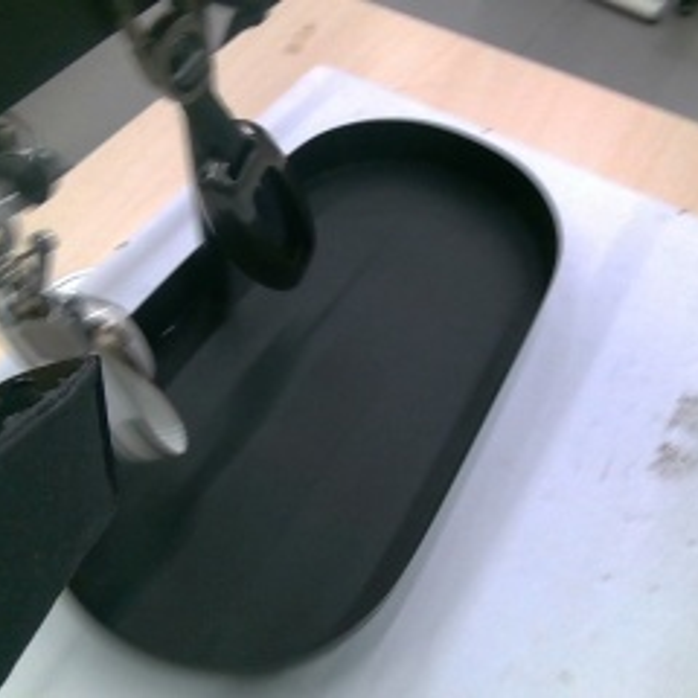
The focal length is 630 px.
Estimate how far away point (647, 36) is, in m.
1.602
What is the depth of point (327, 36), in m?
0.478
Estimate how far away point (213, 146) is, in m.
0.232
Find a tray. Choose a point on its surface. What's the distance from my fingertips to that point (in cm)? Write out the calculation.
Where the fingertips would meet: at (403, 390), depth ~ 11.4 cm
Tray: at (333, 379), depth ~ 30.0 cm
Forward = object depth - fingertip depth = 30.0 - 11.4 = 18.6 cm
Right of the fingertips ~ -1.7 cm
Down from the fingertips ~ 0.7 cm
Distance = sqrt(forward**2 + right**2 + down**2) = sqrt(18.6**2 + (-1.7)**2 + 0.7**2) = 18.7 cm
